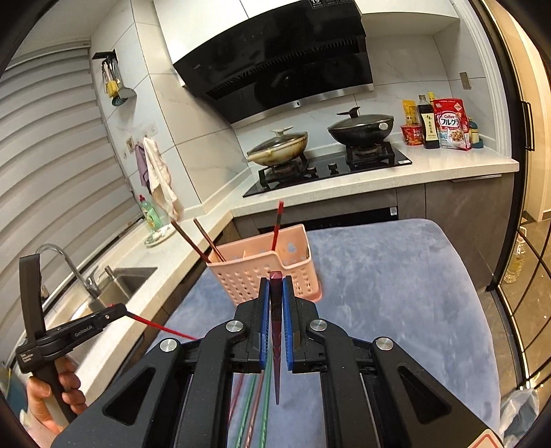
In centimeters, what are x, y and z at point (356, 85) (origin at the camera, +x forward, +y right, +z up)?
(89.1, 42.7, 78.3)

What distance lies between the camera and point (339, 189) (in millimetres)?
730

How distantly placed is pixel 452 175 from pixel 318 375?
0.763m

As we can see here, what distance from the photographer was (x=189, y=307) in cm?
50.8

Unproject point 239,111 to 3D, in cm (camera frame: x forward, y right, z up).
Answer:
(111.4, -22.1, 71.6)

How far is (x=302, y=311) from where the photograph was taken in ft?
0.293

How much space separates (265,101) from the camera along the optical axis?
1.046m

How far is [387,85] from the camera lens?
0.884 metres

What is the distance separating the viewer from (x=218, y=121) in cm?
113.3

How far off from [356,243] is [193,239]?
57.2cm

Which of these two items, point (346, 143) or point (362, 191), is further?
point (346, 143)

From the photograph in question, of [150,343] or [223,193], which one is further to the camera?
[223,193]

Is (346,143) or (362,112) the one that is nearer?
(346,143)

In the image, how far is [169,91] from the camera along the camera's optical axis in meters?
0.765

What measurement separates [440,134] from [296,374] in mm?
1110

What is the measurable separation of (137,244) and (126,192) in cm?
31.2

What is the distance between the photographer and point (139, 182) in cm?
98.4

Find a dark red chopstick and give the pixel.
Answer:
(276, 331)
